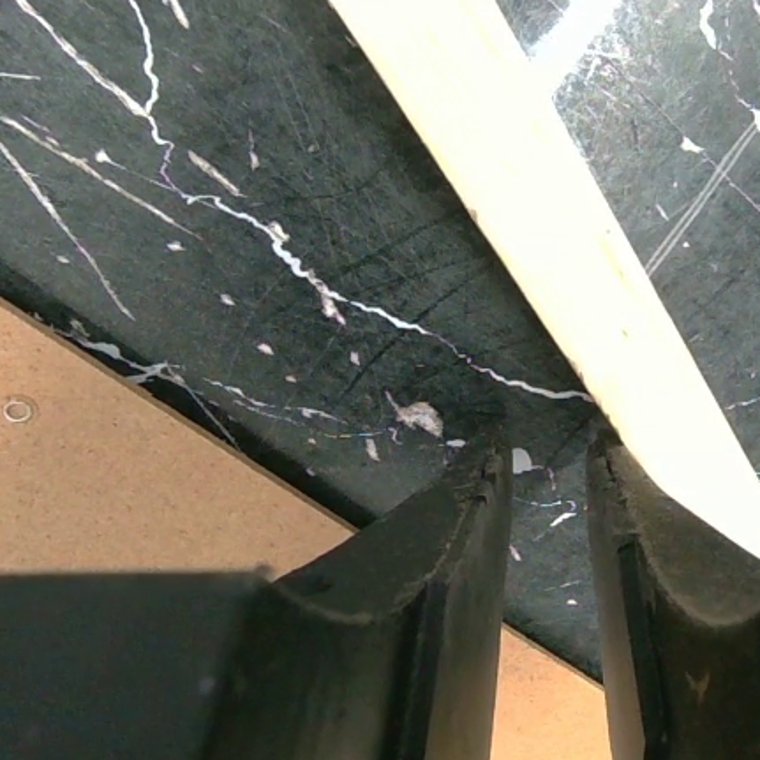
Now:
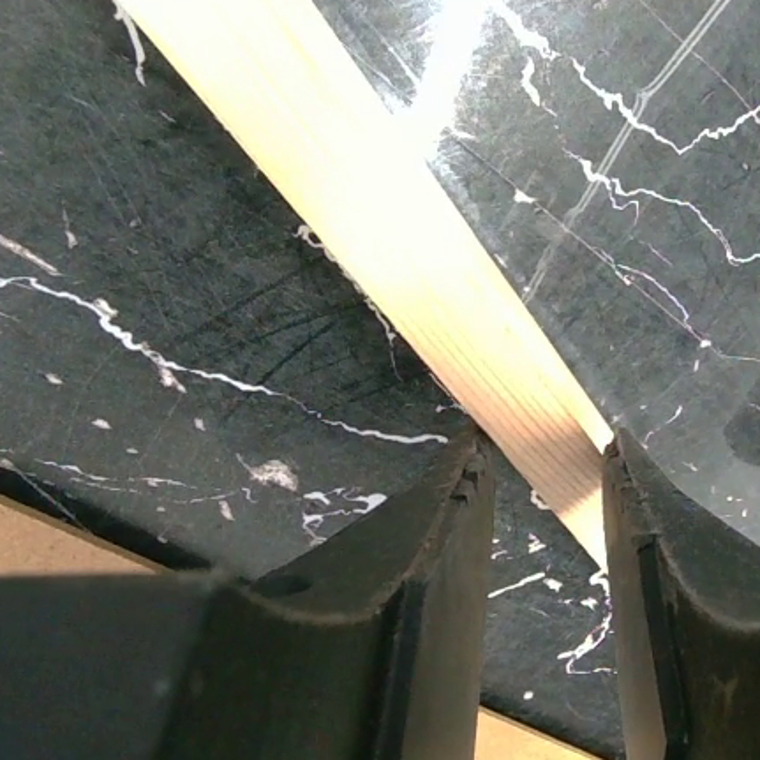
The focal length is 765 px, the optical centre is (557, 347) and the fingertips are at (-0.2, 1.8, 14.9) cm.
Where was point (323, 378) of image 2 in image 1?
[476, 321]
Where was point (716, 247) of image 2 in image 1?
out of view
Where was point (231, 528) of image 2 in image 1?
[376, 467]
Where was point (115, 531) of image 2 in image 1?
[269, 458]
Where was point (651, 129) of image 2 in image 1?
out of view
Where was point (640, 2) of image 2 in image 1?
out of view
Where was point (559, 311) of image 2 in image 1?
[718, 271]
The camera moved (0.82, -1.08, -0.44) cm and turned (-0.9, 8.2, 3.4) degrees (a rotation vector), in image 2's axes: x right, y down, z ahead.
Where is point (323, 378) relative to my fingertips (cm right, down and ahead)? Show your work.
Match in image 1: (476, 321)
Lens distortion: small
Corrected for the turn = (476, 321) rotated by (0.9, -8.2, -3.4) degrees = (361, 316)
Shift in y = 316 - 378 = -62 px
Pixels from centre = 316 - 347 = -31 px
Depth = (focal length × move down - pixels from centre × move ahead) / shift = (765 × (-1.08) - (-31) × (-0.44)) / (-62) = (-826.2 - 13.64) / (-62) = -839.84 / (-62) = 13.5 cm
Right of the camera = (x - centre x) × depth / focal length = (323 - 557) × 13.5 / 765 = -4.1 cm
Down from the camera = (y - centre y) × depth / focal length = (378 - 347) × 13.5 / 765 = 0.5 cm
From the fingertips = (right, down, depth) - fingertips = (-4.1, 0.5, 13.5) - (-0.2, 1.8, 14.9) = (-3.9, -1.3, -1.4) cm
Between the fingers? no
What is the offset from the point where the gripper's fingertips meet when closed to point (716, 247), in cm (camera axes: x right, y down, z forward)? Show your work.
Match in image 1: out of view, so can't triangulate
Depth by eye ≈ 16.4 cm
Right of the camera = (x - centre x) × depth / focal length = (716 - 557) × 16.4 / 765 = 3.4 cm
Down from the camera = (y - centre y) × depth / focal length = (247 - 347) × 16.4 / 765 = -2.1 cm
From the fingertips = (right, down, depth) - fingertips = (3.4, -2.1, 16.4) - (-0.2, 1.8, 14.9) = (3.6, -3.9, 1.5) cm
Between the fingers? no
